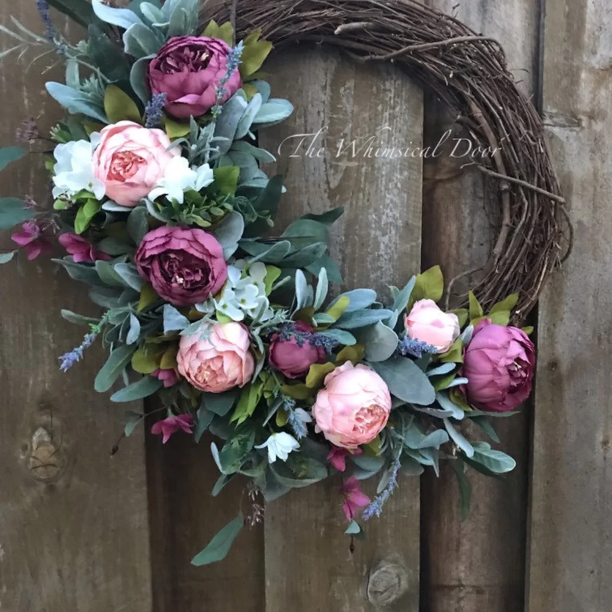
Which is nearer in depth, the knot in wood near (45,456) or the lavender sprig near (226,77)?
[1] the knot in wood
[2] the lavender sprig
Answer:
2
What's the difference between how far the twig near (521,183) is and how far the pink peony near (181,263) is from the camera?
[1] 18.8 centimeters
[2] 13.2 centimeters
Answer:
2
What depth does the camera see the magenta flower bud near (499,367) at?
[1] 87.1 centimeters
[2] 48.2 centimeters
[3] 157.2 centimeters
[4] 26.7 centimeters
Answer:
1
Check if the surface at (192,195) is closer to camera than the surface at (308,144).
[1] No
[2] Yes
Answer:
2
please estimate depth for the pink rose near (192,74)
[1] 164.7 centimeters
[2] 19.8 centimeters
[3] 40.1 centimeters
[4] 81.3 centimeters
Answer:
4
